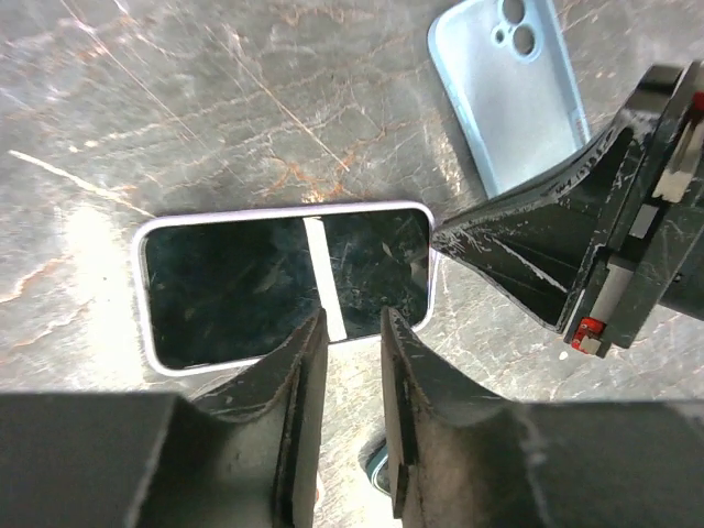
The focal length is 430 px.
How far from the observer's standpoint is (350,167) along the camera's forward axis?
225 mm

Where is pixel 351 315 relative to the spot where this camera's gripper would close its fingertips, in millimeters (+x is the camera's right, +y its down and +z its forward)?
(-2, 8, 82)

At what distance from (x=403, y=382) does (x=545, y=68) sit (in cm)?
23.5

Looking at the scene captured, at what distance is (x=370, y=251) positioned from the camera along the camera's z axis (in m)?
0.227

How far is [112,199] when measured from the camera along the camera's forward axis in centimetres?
18.8

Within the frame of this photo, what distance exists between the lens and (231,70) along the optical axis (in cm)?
19.5

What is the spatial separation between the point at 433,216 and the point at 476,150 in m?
0.044

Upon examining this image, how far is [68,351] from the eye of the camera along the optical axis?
0.195 m

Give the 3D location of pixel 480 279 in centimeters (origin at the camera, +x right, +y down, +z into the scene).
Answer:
(7.7, 0.9, 27.3)

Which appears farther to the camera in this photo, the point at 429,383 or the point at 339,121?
the point at 339,121

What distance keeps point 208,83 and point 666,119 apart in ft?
0.576

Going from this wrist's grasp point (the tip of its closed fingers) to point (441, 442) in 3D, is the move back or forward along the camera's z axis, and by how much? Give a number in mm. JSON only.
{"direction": "back", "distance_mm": 99}

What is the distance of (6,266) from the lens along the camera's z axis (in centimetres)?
17.9

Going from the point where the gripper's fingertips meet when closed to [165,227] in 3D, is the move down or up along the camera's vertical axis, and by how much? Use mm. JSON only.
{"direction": "up", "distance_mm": 36}

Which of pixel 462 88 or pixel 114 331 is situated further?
pixel 462 88

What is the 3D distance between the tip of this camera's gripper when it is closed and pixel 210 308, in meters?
0.086

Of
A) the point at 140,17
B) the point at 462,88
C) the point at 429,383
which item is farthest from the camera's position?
the point at 462,88

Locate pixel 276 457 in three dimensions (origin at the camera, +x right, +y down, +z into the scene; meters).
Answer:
(-0.013, 0.030, 0.066)

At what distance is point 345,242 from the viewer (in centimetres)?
22.1

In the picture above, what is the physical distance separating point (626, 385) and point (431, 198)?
9.85 inches

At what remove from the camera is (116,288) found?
0.644ft

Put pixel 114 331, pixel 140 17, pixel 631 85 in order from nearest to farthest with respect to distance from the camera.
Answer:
1. pixel 140 17
2. pixel 114 331
3. pixel 631 85

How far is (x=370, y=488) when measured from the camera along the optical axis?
0.910ft

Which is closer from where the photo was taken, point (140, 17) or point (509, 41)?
point (140, 17)

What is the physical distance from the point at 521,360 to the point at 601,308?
14.7 centimetres

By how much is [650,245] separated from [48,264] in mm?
231

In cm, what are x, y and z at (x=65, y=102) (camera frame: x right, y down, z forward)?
(-12.0, -6.7, 17.5)
